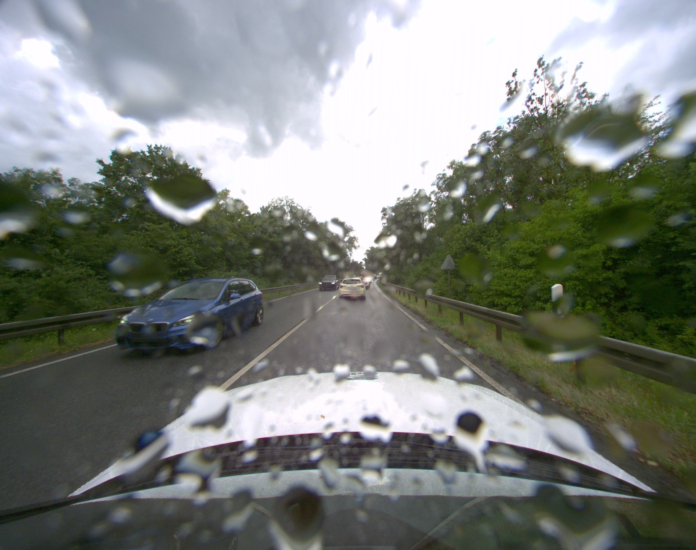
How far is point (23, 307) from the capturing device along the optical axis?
7.11 metres

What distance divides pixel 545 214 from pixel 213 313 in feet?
36.8

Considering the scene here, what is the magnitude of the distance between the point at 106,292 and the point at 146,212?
8.74m

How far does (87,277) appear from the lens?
760 centimetres

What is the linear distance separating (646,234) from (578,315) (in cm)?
200

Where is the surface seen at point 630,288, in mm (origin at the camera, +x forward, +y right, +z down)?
(5591, 5954, 324)

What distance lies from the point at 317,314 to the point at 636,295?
29.5ft

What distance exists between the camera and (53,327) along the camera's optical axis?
5663mm

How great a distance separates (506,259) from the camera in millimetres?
9184

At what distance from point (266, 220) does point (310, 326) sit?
1073 inches

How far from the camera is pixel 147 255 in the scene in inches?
451

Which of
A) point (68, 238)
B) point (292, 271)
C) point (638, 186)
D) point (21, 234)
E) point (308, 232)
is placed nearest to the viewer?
point (638, 186)

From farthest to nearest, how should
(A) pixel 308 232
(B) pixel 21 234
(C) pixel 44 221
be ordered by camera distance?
1. (A) pixel 308 232
2. (C) pixel 44 221
3. (B) pixel 21 234

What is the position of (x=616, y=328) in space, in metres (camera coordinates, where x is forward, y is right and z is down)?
(5.45, 5.52, 1.12)

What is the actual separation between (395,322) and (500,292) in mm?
3747

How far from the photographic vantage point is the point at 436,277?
674 inches

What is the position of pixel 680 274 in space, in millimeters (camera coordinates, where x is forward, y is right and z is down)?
(4929, 6201, 9)

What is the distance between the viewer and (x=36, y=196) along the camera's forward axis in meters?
8.71

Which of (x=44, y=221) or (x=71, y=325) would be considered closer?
(x=71, y=325)

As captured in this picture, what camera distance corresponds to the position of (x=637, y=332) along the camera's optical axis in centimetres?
533

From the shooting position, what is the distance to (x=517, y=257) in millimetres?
8228

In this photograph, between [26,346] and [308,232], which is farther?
[308,232]
